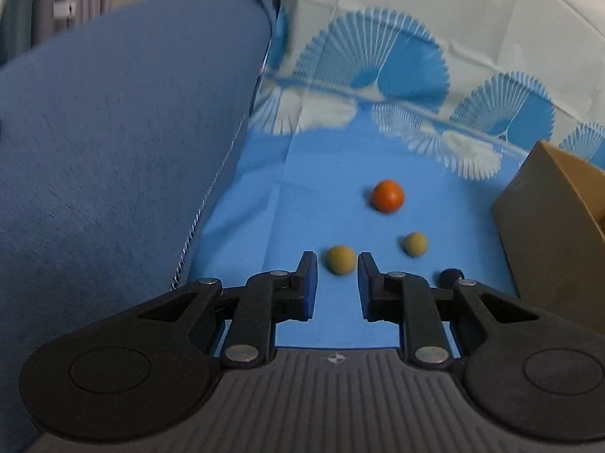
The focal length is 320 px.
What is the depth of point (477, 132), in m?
0.60
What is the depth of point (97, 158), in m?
0.12
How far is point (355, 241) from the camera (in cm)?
33.4
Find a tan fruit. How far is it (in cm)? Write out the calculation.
Position in the image: (340, 259)
Opposite edges: (340, 245), (340, 275)
Span in the image = 275 - 245 = 30 px
True span ≈ 2.8 cm
Depth = focal length * true span / span in the image = 320 * 2.8 / 30 = 29.9 cm
